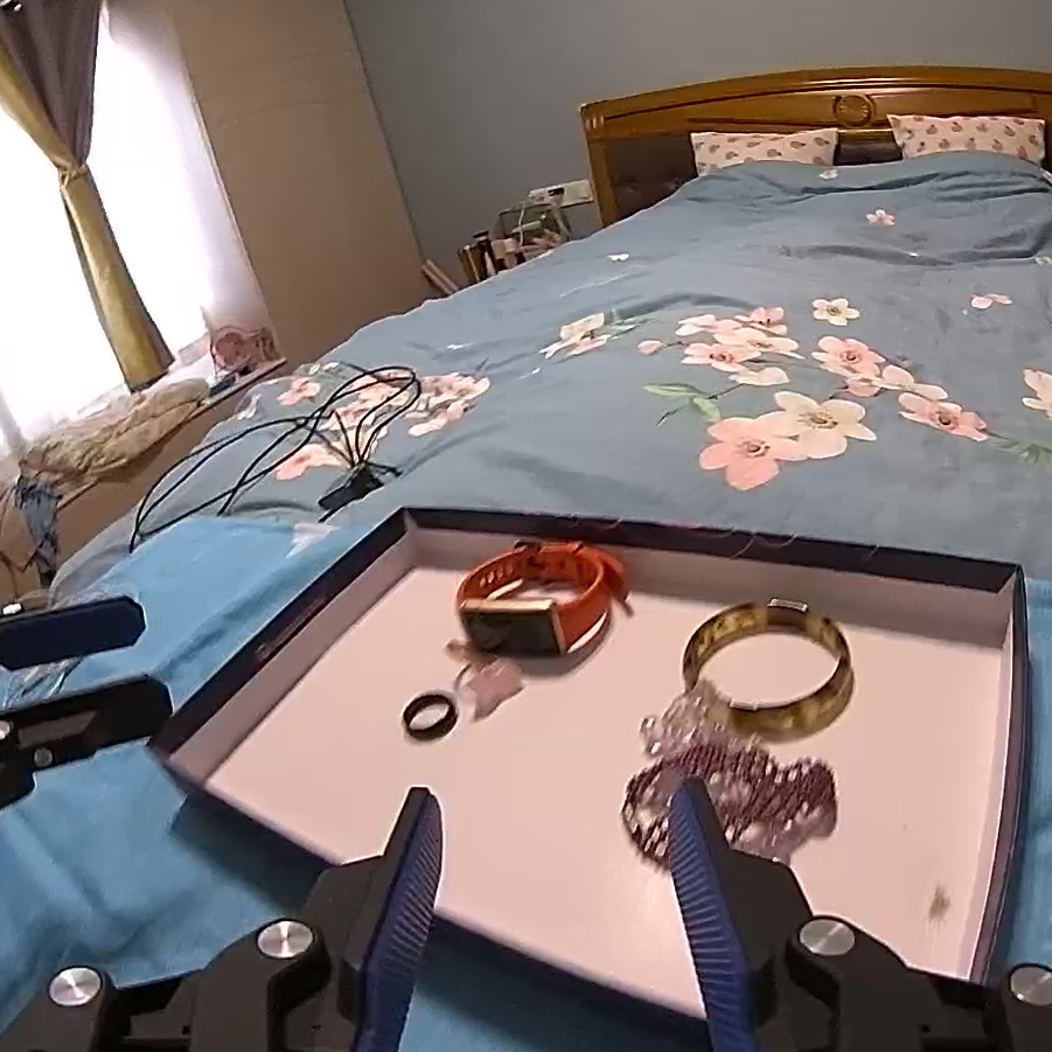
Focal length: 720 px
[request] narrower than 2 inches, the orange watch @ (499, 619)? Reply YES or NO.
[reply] NO
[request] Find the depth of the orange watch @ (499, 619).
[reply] I'd estimate 0.288 meters.
